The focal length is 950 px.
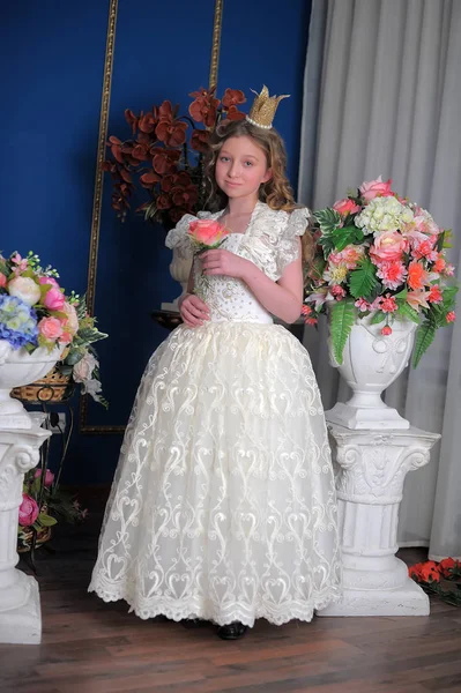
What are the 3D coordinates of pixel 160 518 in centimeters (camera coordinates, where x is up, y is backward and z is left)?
(-47, -263, 19)

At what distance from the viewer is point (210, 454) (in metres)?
2.65

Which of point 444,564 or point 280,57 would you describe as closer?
point 444,564

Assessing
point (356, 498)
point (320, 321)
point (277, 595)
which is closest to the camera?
point (277, 595)

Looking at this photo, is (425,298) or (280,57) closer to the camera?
(425,298)

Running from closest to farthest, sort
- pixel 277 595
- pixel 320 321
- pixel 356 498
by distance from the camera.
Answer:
pixel 277 595, pixel 356 498, pixel 320 321

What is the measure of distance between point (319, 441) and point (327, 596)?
0.45 meters

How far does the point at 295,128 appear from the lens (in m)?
4.55

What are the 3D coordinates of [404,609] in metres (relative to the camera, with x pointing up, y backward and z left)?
(-0.84, -3.05, -0.56)

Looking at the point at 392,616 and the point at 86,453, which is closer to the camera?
the point at 392,616

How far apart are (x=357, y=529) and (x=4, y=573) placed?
1.14m

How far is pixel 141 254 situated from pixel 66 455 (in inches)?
38.0

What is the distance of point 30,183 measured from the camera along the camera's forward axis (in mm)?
4051

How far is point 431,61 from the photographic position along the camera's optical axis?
367cm

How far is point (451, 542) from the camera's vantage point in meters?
3.57

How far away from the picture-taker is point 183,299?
3.03 metres

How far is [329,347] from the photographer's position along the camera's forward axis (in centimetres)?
310

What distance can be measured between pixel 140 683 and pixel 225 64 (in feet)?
9.67

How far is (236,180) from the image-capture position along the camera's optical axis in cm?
288

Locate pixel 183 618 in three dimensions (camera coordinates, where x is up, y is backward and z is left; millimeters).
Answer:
(-770, -2689, 134)

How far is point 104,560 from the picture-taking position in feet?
8.93

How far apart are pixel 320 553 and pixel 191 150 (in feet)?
5.41

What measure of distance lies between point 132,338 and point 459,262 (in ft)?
5.10
